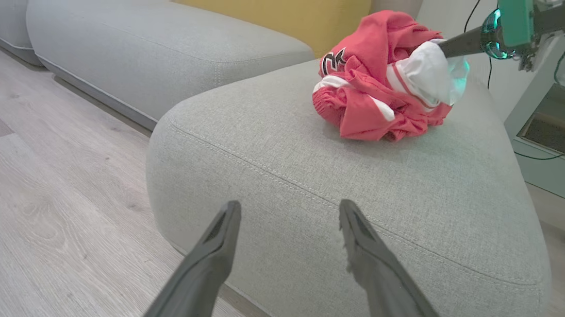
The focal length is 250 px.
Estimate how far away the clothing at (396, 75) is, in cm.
29.8
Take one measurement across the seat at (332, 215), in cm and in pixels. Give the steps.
Actual span ≈ 55.5 cm
Edge pixels: (154, 215), (536, 215)
Span in pixels = 536 - 154 = 382 px
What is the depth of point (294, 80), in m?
0.49
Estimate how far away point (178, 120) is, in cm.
36.4
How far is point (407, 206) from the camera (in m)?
0.27
